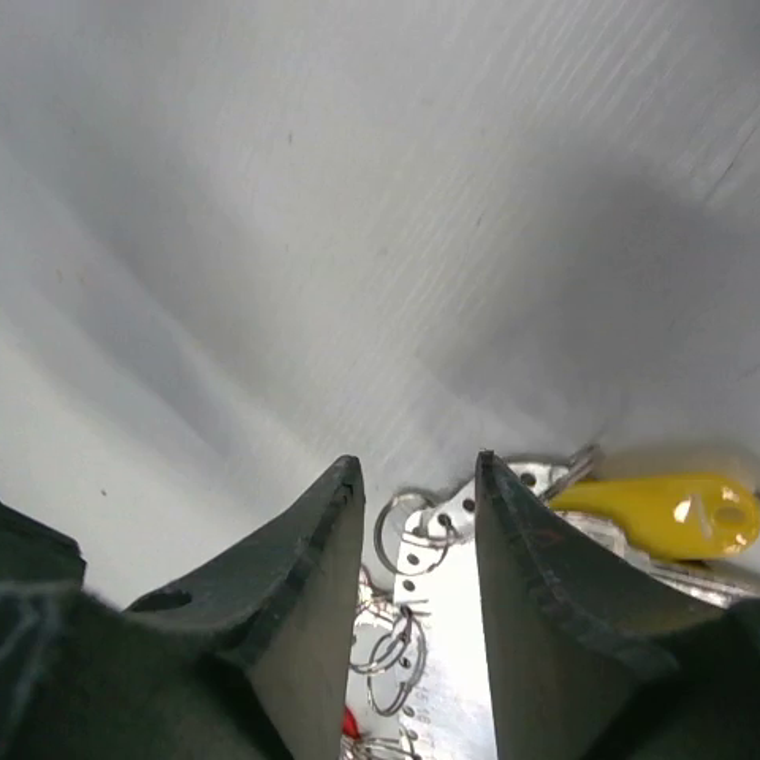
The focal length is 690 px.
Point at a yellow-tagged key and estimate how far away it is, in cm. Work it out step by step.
Location: (686, 515)
Opposite edges: (656, 477), (656, 556)
Apparent span = 556 - 477 = 79 px
Real span ~ 1.8 cm
Depth = focal length * real span / apparent span = 690 * 1.8 / 79 = 15.7 cm
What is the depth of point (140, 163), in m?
0.20
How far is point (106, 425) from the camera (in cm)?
25.1
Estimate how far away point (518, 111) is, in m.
0.14
